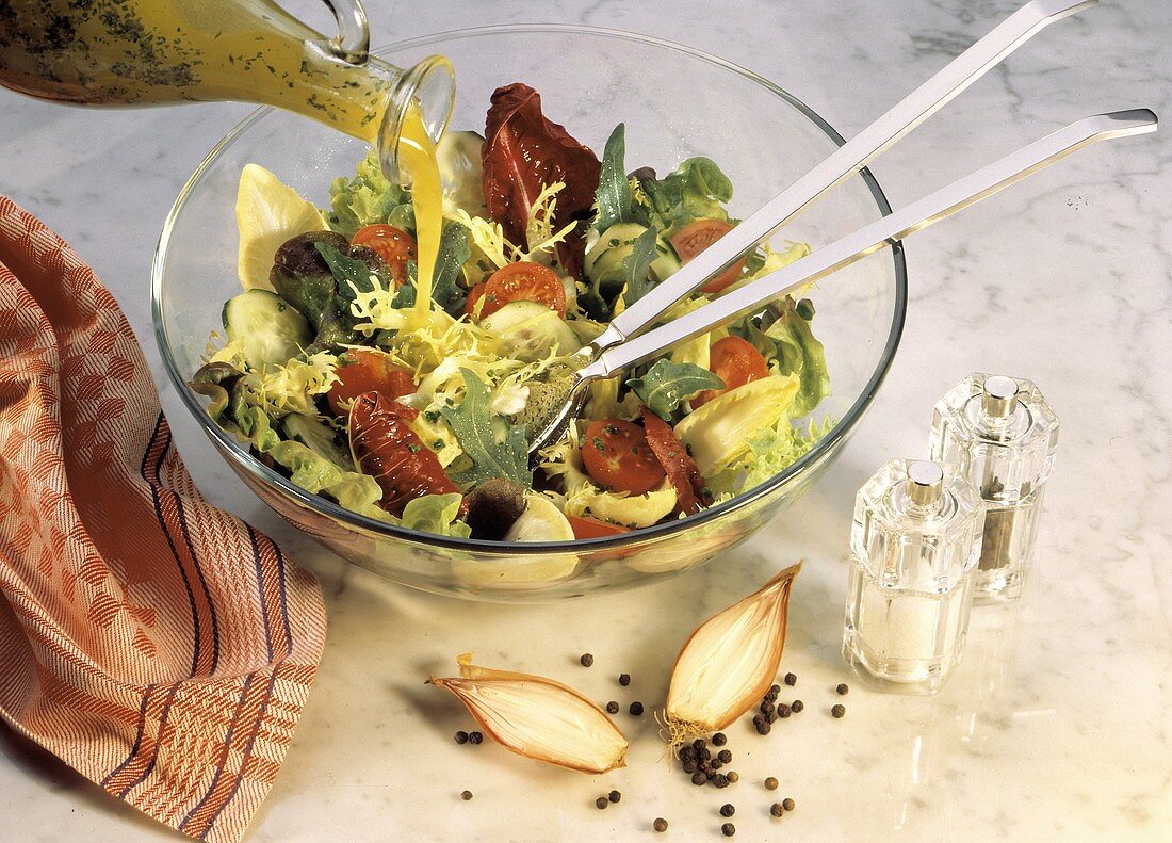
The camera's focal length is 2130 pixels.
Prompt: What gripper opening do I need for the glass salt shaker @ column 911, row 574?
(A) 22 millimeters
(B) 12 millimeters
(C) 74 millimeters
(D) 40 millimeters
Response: D

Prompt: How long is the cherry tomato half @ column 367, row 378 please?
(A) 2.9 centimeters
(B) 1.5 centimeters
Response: A

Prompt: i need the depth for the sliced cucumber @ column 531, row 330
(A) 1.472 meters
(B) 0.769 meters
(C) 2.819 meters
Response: B

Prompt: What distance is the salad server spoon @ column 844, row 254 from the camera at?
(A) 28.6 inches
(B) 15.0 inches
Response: A

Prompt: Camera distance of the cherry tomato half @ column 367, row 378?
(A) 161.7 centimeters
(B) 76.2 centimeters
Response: B

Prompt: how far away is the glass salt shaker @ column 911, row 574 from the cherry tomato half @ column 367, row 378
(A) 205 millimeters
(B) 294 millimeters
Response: A

